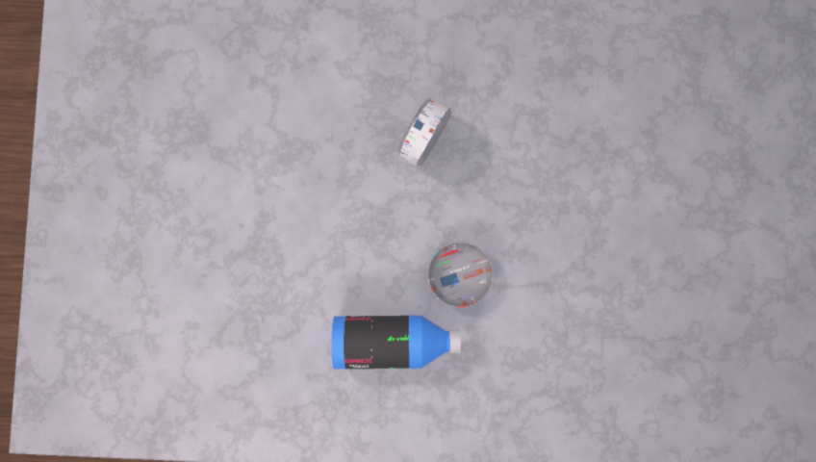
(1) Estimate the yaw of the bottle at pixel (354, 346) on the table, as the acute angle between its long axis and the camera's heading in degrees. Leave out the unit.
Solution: 90
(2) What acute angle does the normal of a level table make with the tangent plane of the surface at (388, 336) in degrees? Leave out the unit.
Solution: 72
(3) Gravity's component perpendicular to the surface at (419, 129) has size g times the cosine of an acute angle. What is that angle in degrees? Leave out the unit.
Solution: 12
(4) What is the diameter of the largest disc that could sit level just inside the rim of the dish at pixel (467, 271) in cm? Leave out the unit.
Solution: 8.2
